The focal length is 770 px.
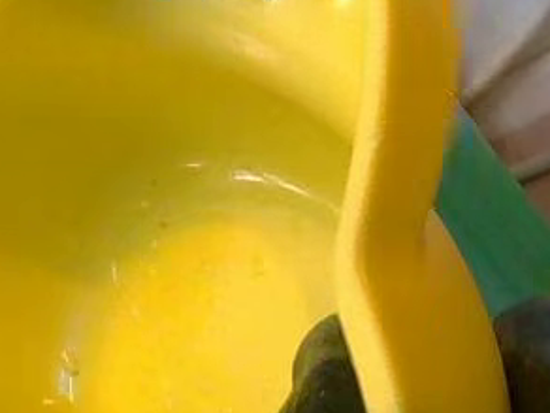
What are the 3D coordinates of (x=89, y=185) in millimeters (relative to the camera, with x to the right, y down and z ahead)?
(-32, -3, 138)

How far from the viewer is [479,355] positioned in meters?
0.07

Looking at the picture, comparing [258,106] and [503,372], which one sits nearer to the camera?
[503,372]

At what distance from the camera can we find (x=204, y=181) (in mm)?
133

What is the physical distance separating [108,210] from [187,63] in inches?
1.60

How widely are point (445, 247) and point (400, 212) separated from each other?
1.2cm

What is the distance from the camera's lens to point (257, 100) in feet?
0.37

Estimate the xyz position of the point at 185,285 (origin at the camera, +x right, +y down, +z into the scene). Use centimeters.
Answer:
(-1.6, 1.5, 13.9)

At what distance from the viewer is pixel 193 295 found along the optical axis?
5.44 inches

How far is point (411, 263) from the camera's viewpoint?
6.2 centimetres

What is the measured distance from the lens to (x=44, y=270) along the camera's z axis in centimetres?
14.4

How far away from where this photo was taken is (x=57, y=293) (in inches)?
5.75

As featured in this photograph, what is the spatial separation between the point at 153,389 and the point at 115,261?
0.03m

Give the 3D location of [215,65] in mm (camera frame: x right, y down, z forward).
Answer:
(-8, -19, 109)

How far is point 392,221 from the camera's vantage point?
0.06 m

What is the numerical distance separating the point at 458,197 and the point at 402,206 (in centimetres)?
24.0

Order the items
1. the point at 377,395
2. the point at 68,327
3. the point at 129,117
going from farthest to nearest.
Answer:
the point at 68,327
the point at 129,117
the point at 377,395

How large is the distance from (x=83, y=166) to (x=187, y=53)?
0.115 feet

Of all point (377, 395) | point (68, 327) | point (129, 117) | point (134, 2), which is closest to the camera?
point (377, 395)

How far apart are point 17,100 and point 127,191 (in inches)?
1.02

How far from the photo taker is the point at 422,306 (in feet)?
0.20

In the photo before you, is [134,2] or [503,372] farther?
[134,2]
